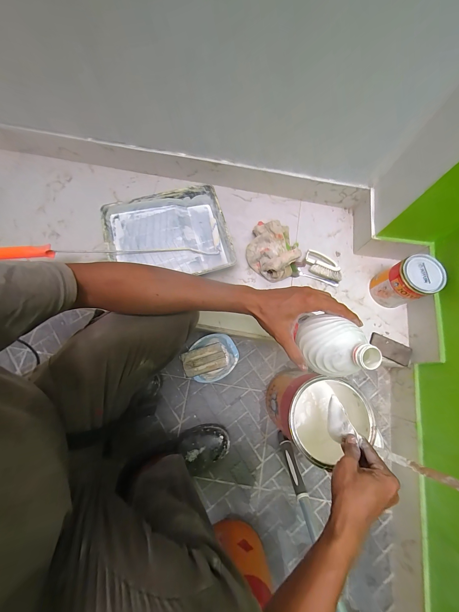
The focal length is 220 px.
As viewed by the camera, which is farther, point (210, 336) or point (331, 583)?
point (210, 336)

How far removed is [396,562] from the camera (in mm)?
567

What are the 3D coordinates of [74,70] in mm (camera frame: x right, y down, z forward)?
(-350, -532, 505)

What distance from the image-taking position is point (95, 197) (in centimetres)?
77.6

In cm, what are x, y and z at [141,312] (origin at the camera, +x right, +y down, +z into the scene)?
(-13.8, 1.0, 35.0)

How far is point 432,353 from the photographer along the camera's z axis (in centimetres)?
58.1

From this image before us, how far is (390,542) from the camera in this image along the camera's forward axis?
588 millimetres

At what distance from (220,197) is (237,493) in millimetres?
895

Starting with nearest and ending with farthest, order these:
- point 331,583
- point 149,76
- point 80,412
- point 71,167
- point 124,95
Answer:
1. point 331,583
2. point 80,412
3. point 149,76
4. point 124,95
5. point 71,167

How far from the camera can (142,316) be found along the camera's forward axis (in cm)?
36.7

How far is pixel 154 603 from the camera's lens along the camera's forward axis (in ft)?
0.664

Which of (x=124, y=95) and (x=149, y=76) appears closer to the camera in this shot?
(x=149, y=76)

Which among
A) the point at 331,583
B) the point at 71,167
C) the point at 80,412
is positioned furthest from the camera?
the point at 71,167

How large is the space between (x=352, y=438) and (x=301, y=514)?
1.256 ft

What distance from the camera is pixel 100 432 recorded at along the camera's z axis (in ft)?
1.256

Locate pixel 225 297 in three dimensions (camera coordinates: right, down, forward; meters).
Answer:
(-0.006, -0.013, 0.345)

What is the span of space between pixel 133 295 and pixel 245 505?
0.641m

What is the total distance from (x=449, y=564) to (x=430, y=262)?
0.673 meters

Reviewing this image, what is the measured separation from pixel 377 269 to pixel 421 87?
0.427 metres

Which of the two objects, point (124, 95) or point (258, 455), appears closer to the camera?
point (124, 95)

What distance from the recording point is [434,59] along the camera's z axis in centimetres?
41.6

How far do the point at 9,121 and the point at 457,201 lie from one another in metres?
1.253

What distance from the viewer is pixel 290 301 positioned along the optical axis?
332 millimetres
